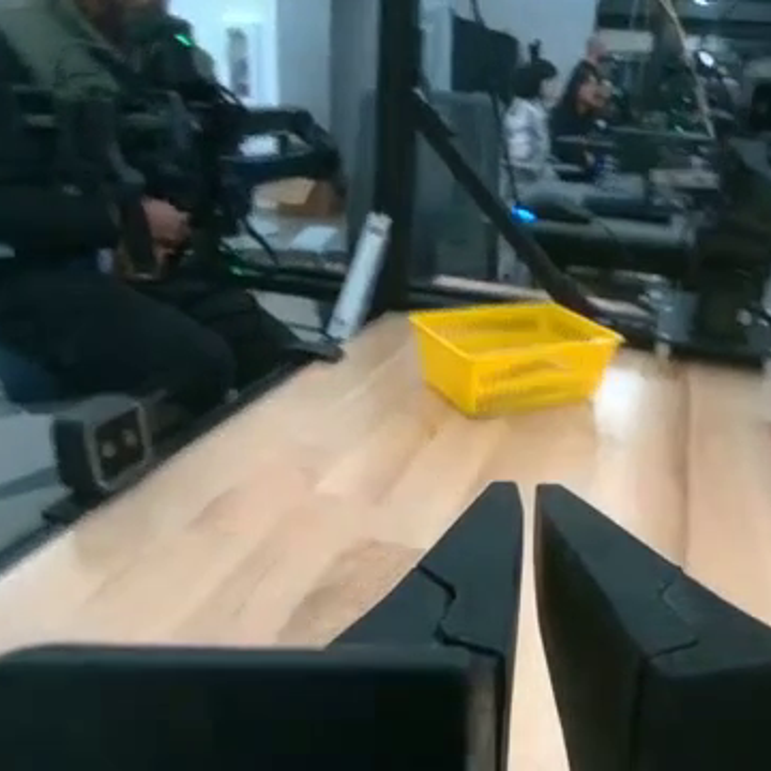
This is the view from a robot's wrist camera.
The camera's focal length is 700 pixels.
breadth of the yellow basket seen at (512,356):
6.4 inches.
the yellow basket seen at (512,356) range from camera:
21.1 inches.
